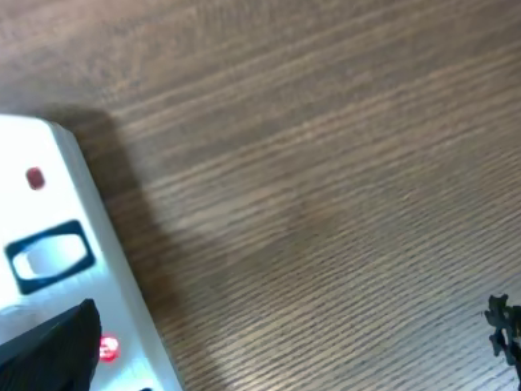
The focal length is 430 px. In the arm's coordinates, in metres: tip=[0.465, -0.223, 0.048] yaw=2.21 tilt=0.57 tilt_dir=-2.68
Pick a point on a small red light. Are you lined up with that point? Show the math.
Small red light: at (36, 178)
Where the gripper would land: (290, 291)
Error right in the image ≈ -0.078 m
Error up in the image ≈ 0.036 m
Image right, in the arm's axes = (cos(yaw), sin(yaw)) = (cos(2.21), sin(2.21)) = (-0.597, 0.803)
Image up, in the arm's axes = (-sin(yaw), cos(yaw)) = (-0.803, -0.597)
Move = error right * image right + error up * image up = -0.078 * (-0.597, 0.803) + 0.036 * (-0.803, -0.597) = (0.018, -0.084) m
Target = tip + move = (0.465, -0.223) + (0.018, -0.084) = (0.483, -0.307) m
Distance to move = sqrt(0.018^2 + (-0.084)^2) = 0.086 m
Lined up (within 0.02 m)? 0.086 >= 0.02, so no
